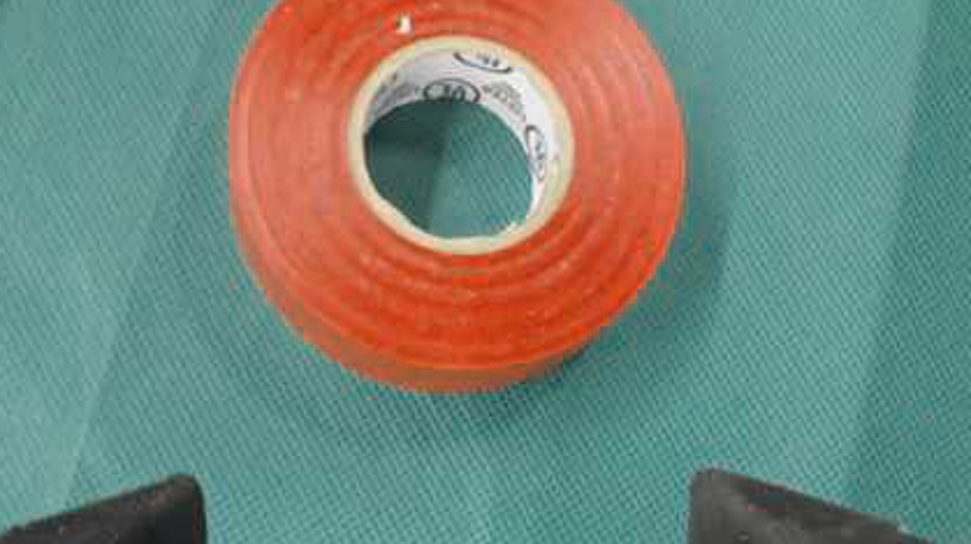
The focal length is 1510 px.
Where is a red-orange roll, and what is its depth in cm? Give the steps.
Pixel: (418, 15)
Endpoints: (230, 159), (684, 159)
Size in the image = 684 − 230 = 454 px
Actual size ≈ 7.3 cm
Distance from the camera = focal length × actual size / size in the image = 1510 × 7.3 / 454 = 24.3 cm
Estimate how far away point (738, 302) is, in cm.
26.1
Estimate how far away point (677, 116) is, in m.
0.24
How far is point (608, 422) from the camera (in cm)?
25.4
